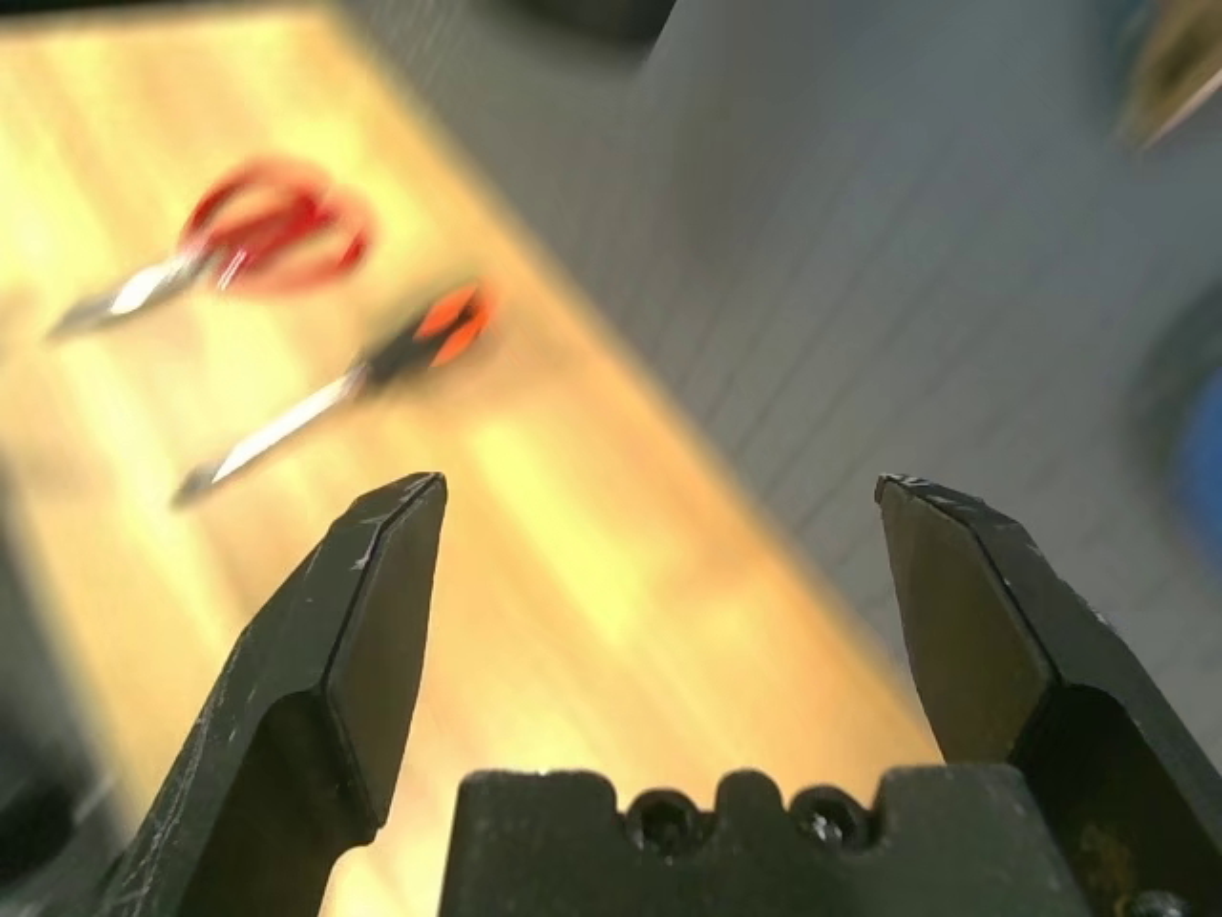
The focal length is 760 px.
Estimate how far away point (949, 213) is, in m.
0.251
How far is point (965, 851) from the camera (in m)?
0.056
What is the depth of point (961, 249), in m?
0.252
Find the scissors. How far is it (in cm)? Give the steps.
Location: (440, 333)
Opposite edges: (175, 500), (492, 298)
Size in the image = √((492 − 175)² + (500 − 298)²) = 376 px
Physical size ≈ 18.6 cm
Distance from the camera = focal length × physical size / size in the image = 760 × 18.6 / 376 = 37.6 cm
